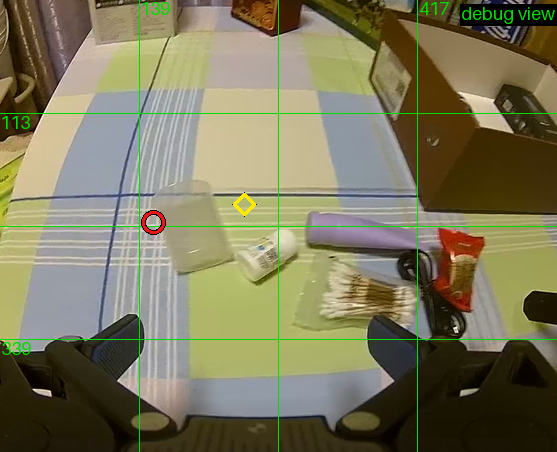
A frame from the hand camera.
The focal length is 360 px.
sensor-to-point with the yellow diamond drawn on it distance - 34.0 centimetres
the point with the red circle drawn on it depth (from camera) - 31.6 centimetres
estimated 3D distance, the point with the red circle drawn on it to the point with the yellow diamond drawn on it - 8.7 centimetres
